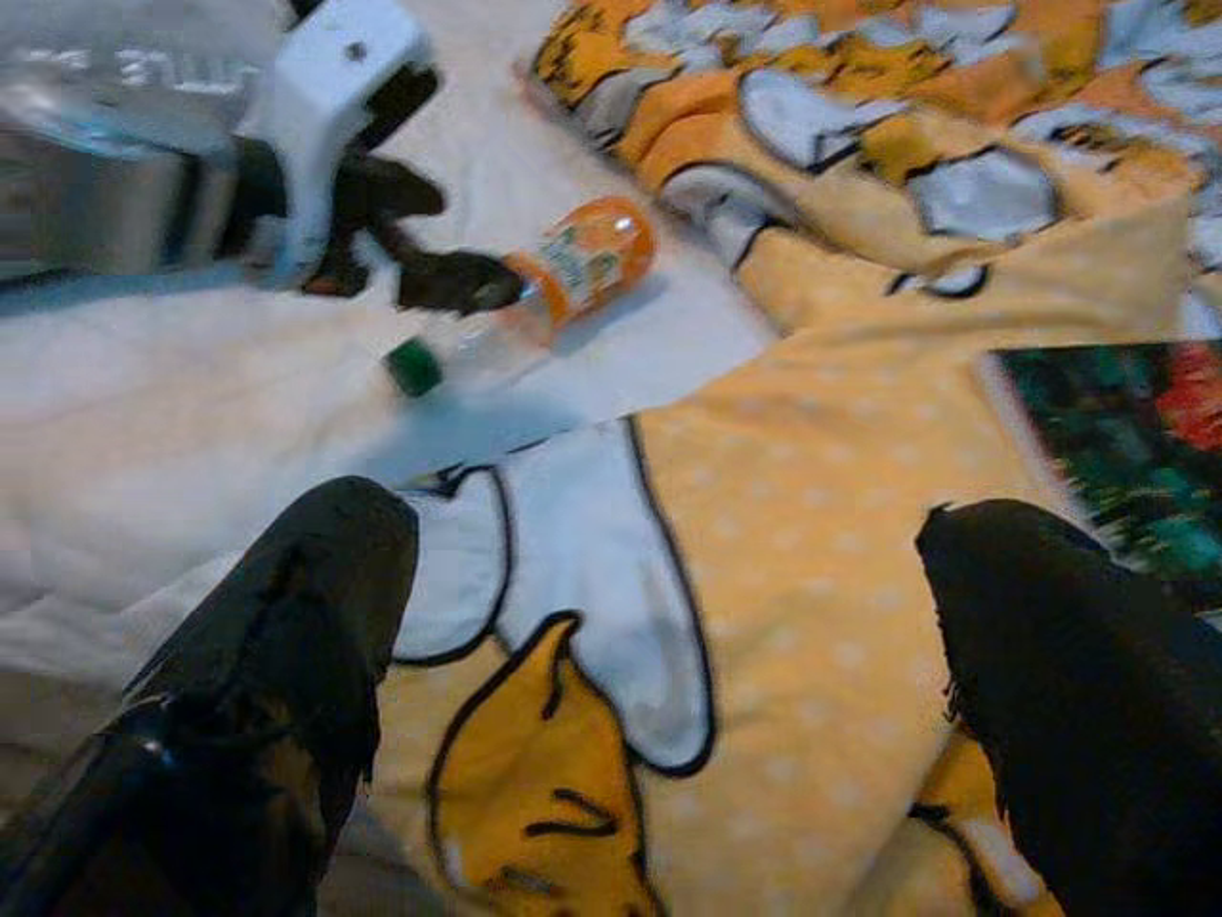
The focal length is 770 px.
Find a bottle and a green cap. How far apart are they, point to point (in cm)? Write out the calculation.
Bottle: pixel (596, 253), depth ≈ 44.4 cm
Green cap: pixel (413, 367), depth ≈ 40.7 cm
Offset in the image plane ≈ 11.9 cm
Depth offset = 44.4 - 40.7 = 3.7 cm
Total distance = √(offset in the image plane² + depth offset²) = √(11.9² + 3.7²) = 12.5 cm
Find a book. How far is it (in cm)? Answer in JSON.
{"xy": [1114, 428], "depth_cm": 35.5}
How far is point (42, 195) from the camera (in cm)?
23.0
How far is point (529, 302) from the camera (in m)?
0.436
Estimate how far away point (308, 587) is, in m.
0.073
